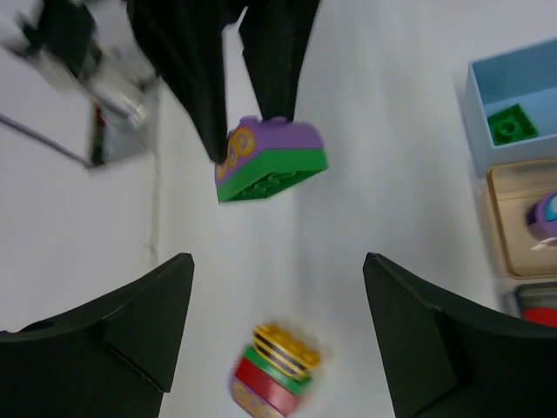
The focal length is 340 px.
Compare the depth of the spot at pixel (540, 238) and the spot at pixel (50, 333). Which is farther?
The spot at pixel (540, 238).
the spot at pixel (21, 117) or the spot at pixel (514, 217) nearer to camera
The spot at pixel (514, 217).
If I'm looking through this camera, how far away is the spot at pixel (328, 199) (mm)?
Approx. 350 mm.
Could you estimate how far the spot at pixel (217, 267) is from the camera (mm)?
Approx. 382 mm.
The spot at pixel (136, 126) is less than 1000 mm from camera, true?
Yes.
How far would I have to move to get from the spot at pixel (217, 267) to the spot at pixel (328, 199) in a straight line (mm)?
Approx. 145 mm.
